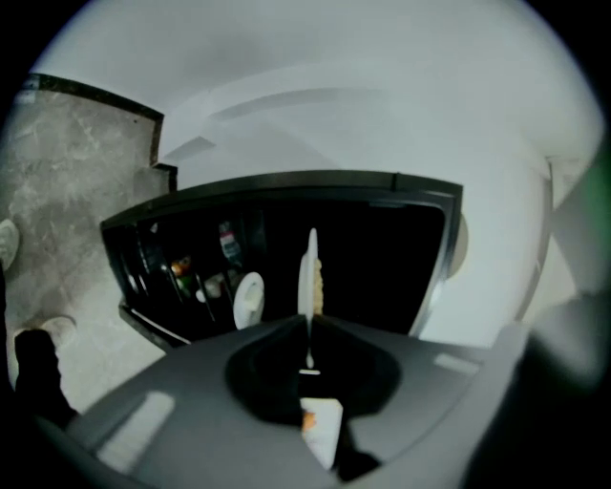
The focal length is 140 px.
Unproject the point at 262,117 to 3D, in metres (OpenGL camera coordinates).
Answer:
(-0.172, 0.488, -0.436)

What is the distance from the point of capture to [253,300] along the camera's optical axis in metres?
0.316

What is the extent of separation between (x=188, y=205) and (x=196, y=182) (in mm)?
557

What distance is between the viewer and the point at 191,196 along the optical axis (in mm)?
158

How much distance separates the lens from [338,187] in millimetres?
140

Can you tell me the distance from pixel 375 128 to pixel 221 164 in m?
0.611

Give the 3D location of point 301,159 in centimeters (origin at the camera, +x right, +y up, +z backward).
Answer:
(-2.0, 29.8, -46.6)

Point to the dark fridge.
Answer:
(382, 258)

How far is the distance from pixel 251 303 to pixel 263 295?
5.6 centimetres

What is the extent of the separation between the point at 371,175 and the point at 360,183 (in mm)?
16

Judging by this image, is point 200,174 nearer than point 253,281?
No

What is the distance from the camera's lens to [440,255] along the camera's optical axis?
149 mm

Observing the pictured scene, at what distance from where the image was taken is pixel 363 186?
0.450 ft

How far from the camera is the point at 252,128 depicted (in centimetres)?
45.2

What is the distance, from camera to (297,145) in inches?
17.86

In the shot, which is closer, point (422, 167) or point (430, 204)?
point (430, 204)

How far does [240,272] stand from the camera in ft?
1.645
